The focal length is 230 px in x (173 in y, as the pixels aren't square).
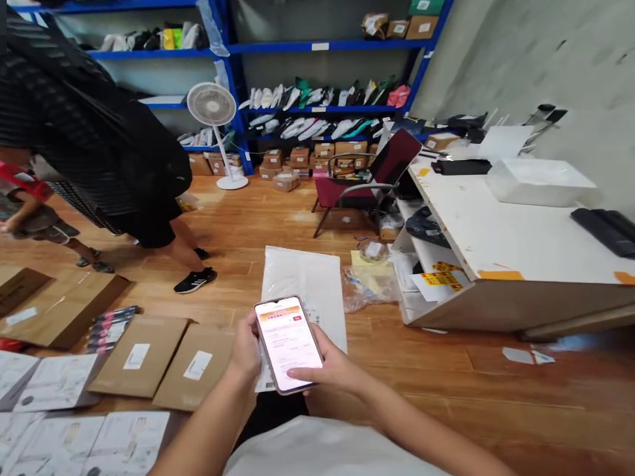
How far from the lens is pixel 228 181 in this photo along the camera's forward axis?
250.7 centimetres

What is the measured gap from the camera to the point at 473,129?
1797mm

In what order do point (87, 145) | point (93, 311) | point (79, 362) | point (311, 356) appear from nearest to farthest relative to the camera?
point (311, 356), point (87, 145), point (79, 362), point (93, 311)

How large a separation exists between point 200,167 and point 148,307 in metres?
2.081

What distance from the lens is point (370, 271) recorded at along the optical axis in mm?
1671

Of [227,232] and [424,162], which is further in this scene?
[227,232]

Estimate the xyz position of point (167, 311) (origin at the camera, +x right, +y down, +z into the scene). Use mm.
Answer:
(-938, 608, 1343)

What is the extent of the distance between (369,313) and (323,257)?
3.857 ft

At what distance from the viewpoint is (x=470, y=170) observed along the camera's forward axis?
1306 mm

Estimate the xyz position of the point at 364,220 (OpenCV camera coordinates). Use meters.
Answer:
(0.411, -0.206, 2.189)

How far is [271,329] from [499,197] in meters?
1.230

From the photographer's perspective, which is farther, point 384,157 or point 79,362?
point 384,157

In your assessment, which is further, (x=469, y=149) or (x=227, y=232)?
(x=227, y=232)

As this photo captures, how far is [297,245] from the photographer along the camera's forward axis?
6.111ft

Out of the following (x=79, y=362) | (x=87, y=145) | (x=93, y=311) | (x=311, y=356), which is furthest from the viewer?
(x=93, y=311)

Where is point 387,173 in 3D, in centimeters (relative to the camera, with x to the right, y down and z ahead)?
(42.8, -53.0, 153.3)

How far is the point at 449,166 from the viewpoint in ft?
4.308

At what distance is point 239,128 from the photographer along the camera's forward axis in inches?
83.41

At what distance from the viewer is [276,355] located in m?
0.324

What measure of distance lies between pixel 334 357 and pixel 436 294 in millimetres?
945

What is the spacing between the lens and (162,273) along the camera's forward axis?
1.605m

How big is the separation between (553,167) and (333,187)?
3.875ft

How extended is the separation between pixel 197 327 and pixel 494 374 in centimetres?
163.8
